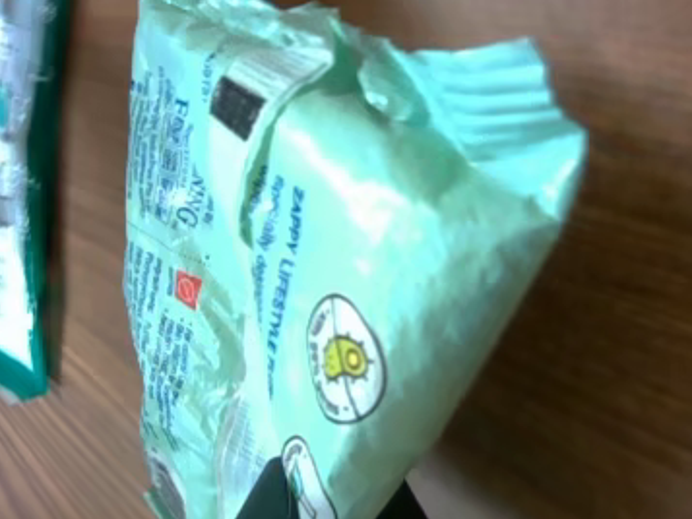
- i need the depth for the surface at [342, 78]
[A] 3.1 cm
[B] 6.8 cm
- B
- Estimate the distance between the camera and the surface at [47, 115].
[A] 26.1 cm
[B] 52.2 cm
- A
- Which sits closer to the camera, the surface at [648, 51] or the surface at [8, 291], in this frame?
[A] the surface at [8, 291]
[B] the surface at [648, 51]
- B
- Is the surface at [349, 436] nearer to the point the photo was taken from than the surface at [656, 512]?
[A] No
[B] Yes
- B
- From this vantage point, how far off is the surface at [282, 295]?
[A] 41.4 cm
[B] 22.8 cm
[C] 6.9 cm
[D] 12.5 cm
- C
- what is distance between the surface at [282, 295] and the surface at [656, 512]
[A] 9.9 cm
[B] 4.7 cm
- A
